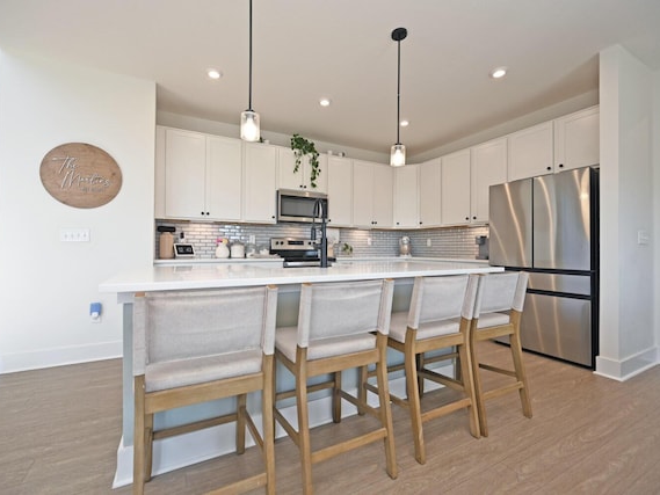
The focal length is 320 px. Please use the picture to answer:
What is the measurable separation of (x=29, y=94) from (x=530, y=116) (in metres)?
5.16

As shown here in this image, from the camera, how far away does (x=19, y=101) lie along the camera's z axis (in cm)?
264

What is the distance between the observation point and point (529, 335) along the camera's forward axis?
10.7 feet

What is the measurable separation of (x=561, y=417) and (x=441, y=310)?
113 centimetres

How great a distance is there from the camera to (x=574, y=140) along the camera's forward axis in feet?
10.5

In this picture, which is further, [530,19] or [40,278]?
[40,278]

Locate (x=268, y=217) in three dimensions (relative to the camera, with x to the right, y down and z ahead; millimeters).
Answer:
(-802, -392, 4088)

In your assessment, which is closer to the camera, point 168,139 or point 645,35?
point 645,35

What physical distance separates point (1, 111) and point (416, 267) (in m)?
3.64

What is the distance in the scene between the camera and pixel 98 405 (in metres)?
2.06

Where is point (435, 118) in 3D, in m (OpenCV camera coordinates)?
(1.31, -1.61, 3.99)

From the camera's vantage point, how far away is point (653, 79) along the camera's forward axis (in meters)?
3.03

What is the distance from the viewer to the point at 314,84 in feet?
10.3

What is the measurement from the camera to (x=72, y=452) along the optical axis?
5.22 feet

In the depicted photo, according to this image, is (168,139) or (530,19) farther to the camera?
(168,139)

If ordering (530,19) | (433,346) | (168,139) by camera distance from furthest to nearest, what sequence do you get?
1. (168,139)
2. (530,19)
3. (433,346)

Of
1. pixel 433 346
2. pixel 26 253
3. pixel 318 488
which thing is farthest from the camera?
pixel 26 253

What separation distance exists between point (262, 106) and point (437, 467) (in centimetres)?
360

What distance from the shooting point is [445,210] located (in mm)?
4588

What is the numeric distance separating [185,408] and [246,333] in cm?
68

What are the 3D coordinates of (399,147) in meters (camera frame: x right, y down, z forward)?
(0.56, -0.80, 2.57)

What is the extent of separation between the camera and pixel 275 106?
11.8 feet

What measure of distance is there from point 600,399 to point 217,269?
2781mm
